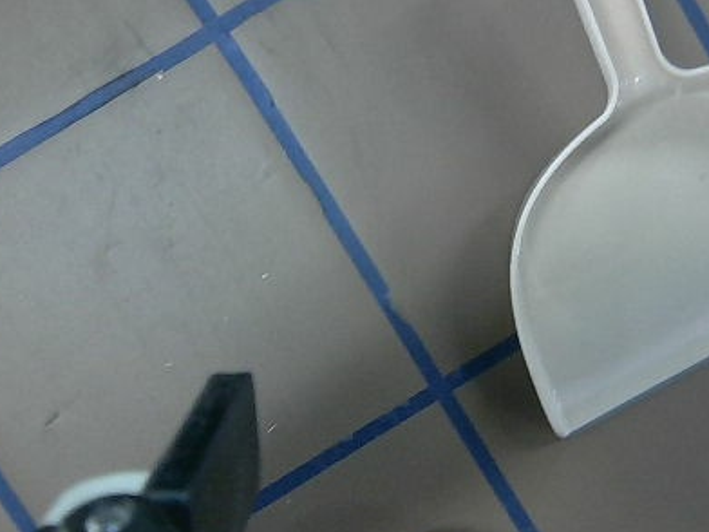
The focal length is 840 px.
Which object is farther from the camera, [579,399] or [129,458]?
[129,458]

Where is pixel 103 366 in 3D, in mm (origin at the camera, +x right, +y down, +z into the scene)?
(-135, 54, 477)

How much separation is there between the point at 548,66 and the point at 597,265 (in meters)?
0.116

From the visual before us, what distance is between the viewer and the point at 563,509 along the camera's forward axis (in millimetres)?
474

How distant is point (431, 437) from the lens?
0.474 metres

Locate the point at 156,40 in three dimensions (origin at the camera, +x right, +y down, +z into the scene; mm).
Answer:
(-108, -124, 464)

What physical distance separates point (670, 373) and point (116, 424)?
11.95 inches

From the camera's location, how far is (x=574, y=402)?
1.479 feet

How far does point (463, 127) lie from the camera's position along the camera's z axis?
1.518 feet

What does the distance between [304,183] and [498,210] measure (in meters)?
0.109

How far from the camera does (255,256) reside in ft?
1.544

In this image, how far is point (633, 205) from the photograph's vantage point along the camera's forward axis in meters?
0.436

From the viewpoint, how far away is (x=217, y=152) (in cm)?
46.7

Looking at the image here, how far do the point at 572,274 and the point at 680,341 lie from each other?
0.241 ft

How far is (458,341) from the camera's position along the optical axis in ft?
1.545

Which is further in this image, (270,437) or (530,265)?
(270,437)

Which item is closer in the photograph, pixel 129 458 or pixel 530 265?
pixel 530 265

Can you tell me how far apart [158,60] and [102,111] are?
1.61 inches

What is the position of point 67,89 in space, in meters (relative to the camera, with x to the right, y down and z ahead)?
(-0.155, -0.096, 0.467)

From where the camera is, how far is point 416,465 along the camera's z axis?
1.560 feet

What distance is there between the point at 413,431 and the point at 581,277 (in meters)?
0.127
